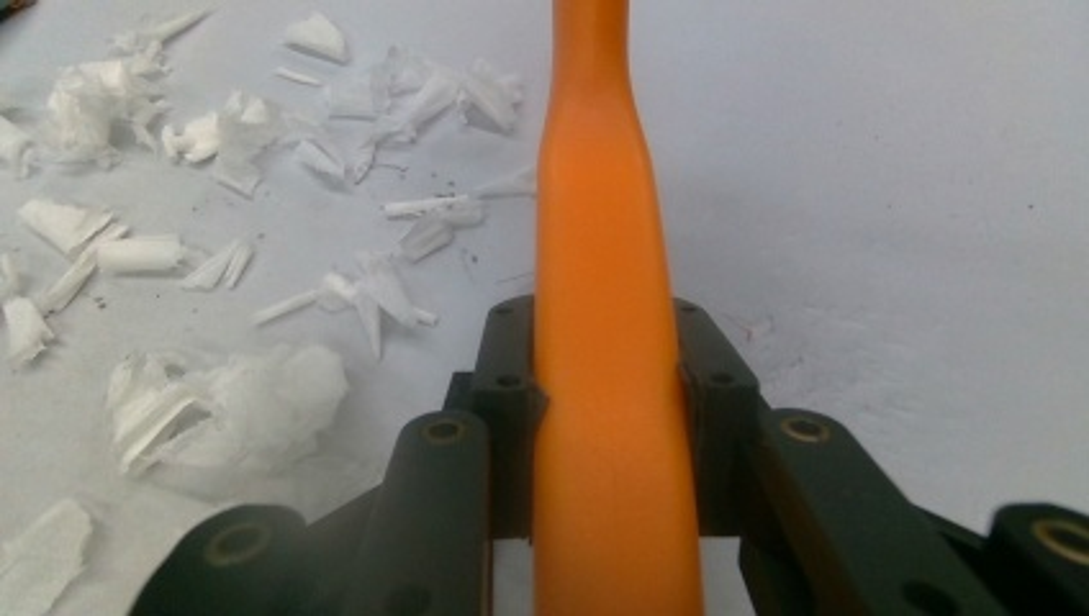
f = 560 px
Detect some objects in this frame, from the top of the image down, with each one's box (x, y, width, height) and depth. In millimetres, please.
1. white paper scrap: [285, 13, 64, 51]; 223 mm
2. crumpled white tissue: [46, 56, 121, 111]; 200 mm
3. crumpled white tissue: [213, 92, 72, 106]; 199 mm
4. crumpled white tissue: [162, 113, 59, 51]; 196 mm
5. white paper scrap: [18, 200, 95, 59]; 177 mm
6. white paper scrap: [398, 216, 57, 46]; 177 mm
7. white paper scrap: [98, 234, 87, 41]; 171 mm
8. white paper scrap: [223, 241, 31, 49]; 173 mm
9. white paper scrap: [357, 252, 62, 74]; 170 mm
10. white paper scrap: [252, 290, 66, 36]; 166 mm
11. crumpled white tissue: [108, 344, 239, 128]; 145 mm

